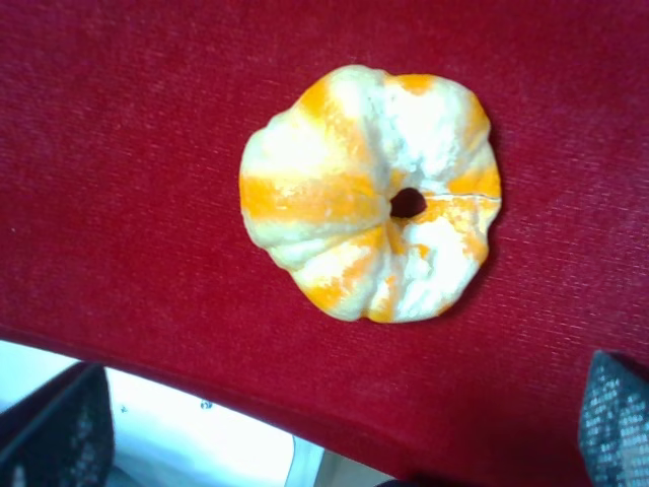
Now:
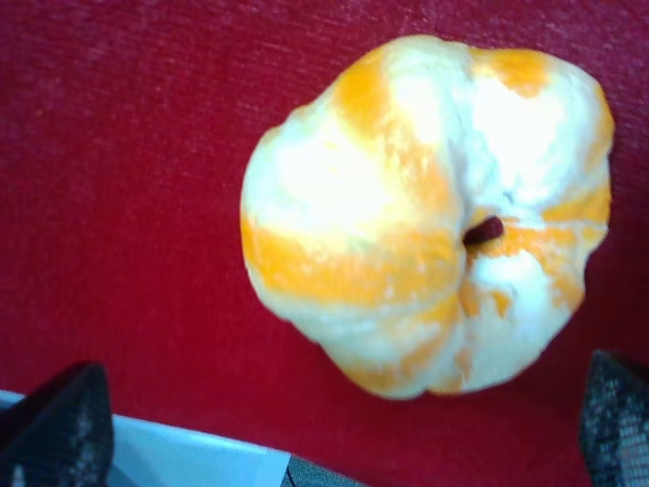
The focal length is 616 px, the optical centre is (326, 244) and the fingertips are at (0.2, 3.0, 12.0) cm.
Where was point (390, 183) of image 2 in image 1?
[328, 143]
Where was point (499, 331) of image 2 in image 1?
[422, 270]
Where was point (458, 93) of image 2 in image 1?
[373, 91]
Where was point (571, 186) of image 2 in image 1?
[459, 160]
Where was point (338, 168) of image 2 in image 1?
[297, 136]
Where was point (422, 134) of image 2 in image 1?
[347, 112]
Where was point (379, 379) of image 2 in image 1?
[331, 294]
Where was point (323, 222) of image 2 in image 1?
[286, 166]
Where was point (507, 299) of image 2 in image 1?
[428, 248]
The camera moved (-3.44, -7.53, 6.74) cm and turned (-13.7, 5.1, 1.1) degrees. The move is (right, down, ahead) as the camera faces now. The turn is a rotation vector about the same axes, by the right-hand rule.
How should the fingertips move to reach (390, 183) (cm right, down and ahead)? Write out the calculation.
In image 1: (328, 143)
Lens distortion: small
With the camera's turn undone = (328, 143) rotated by (13.7, -5.1, -1.1) degrees = (267, -18)
Parallax in y = -18 - 183 = -201 px
Pixels from centre = -18 - 244 = -262 px
Depth = (focal length × move down - pixels from centre × move ahead) / parallax = (616 × (-7.53) - (-262) × 6.74) / (-201) = (-4638.48 - (-1765.88)) / (-201) = -2872.6 / (-201) = 14.3 cm
Right of the camera = (x - centre x) × depth / focal length = (390 - 326) × 14.3 / 616 = 1.5 cm
Down from the camera = (y - centre y) × depth / focal length = (183 - 244) × 14.3 / 616 = -1.4 cm
Offset = (right, down, depth) - fingertips = (1.5, -1.4, 14.3) - (0.2, 3.0, 12.0) = (1.3, -4.4, 2.3) cm
Between the fingers? no
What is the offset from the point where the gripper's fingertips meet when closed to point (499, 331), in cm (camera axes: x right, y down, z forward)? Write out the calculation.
In image 1: (422, 270)
Lens distortion: small
With the camera's turn undone = (422, 270) rotated by (13.7, -5.1, -1.1) degrees = (367, 120)
Parallax in y = 120 - 331 = -211 px
Pixels from centre = 120 - 244 = -124 px
Depth = (focal length × move down - pixels from centre × move ahead) / parallax = (616 × (-7.53) - (-124) × 6.74) / (-211) = (-4638.48 - (-835.76)) / (-211) = -3802.72 / (-211) = 18.0 cm
Right of the camera = (x - centre x) × depth / focal length = (499 - 326) × 18.0 / 616 = 5.1 cm
Down from the camera = (y - centre y) × depth / focal length = (331 - 244) × 18.0 / 616 = 2.5 cm
Offset = (right, down, depth) - fingertips = (5.1, 2.5, 18.0) - (0.2, 3.0, 12.0) = (4.9, -0.5, 6.0) cm
Between the fingers? no
